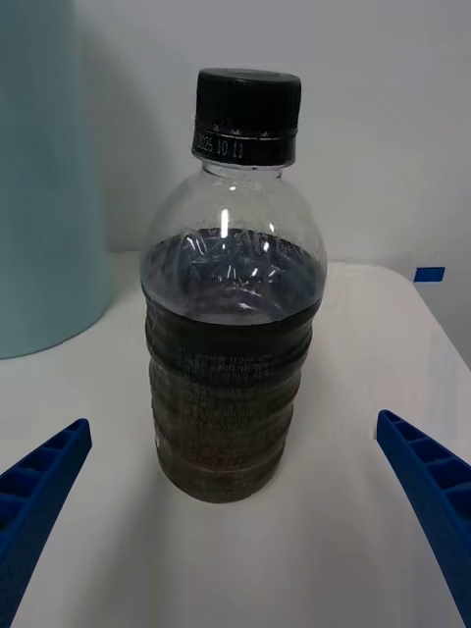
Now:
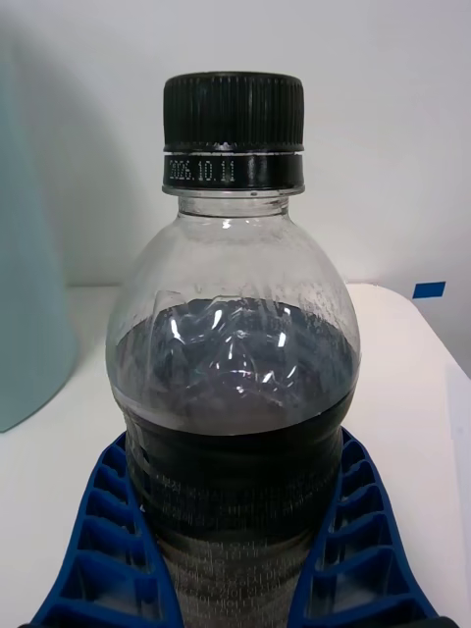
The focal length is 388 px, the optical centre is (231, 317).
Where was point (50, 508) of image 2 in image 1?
[81, 404]
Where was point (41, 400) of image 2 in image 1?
[78, 329]
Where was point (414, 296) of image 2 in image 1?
[415, 280]
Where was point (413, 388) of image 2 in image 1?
[398, 345]
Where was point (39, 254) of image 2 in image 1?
[87, 204]
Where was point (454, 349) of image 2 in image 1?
[453, 335]
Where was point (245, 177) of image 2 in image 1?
moved
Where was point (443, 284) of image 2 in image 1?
[442, 269]
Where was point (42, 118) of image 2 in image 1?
[95, 100]
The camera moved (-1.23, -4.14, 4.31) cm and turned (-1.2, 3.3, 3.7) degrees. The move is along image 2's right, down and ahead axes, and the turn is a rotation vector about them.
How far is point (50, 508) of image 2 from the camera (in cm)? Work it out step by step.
Match in image 1: (81, 404)
Lens distortion: small
Without the rotation = (81, 404) rotated by (1.2, -3.3, -3.7) degrees = (61, 408)
Disparity in y = 408 - 508 = -100 px
Pixels from centre = 408 - 317 = 91 px
Depth = (focal length · move down - pixels from centre · move ahead) / disparity = (388 · (-4.14) - 91 · 4.31) / (-100) = (-1606.32 - 392.21) / (-100) = -1998.53 / (-100) = 20.0 cm
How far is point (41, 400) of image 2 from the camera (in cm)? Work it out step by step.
Match in image 1: (78, 329)
Lens distortion: small
Without the rotation = (78, 329) rotated by (1.2, -3.3, -3.7) degrees = (53, 332)
Disparity in y = 332 - 400 = -68 px
Pixels from centre = 332 - 317 = 15 px
Depth = (focal length · move down - pixels from centre · move ahead) / disparity = (388 · (-4.14) - 15 · 4.31) / (-68) = (-1606.32 - 64.65) / (-68) = -1670.97 / (-68) = 24.6 cm
